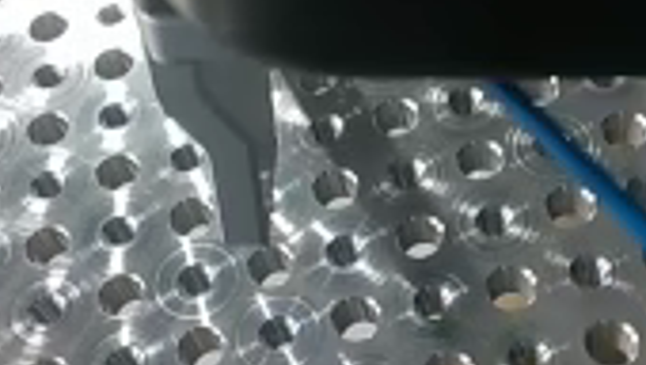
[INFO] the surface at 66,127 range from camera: 24 centimetres
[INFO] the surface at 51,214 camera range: 23 centimetres
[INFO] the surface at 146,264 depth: 22 centimetres
